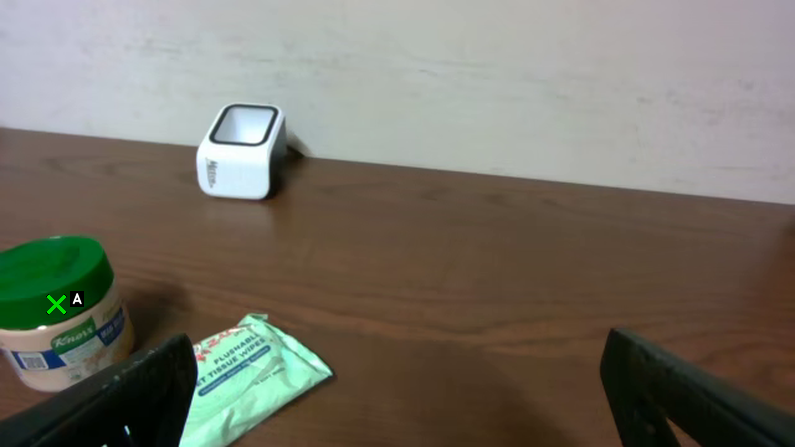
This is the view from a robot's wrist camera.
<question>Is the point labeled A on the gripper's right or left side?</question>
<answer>Left.</answer>
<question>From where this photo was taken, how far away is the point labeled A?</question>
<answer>~22.5 cm.</answer>
